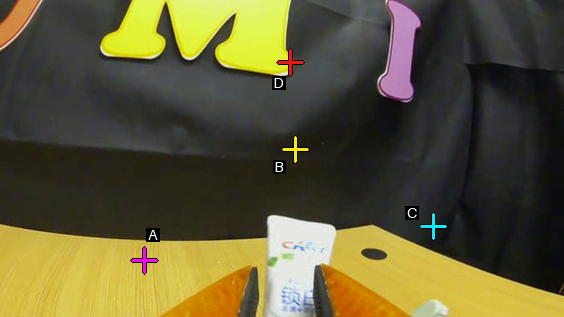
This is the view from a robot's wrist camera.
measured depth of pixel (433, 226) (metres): 0.839
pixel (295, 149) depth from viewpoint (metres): 0.549
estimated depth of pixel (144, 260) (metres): 0.399
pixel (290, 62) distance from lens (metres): 0.530
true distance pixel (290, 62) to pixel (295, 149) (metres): 0.205
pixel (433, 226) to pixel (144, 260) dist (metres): 0.903
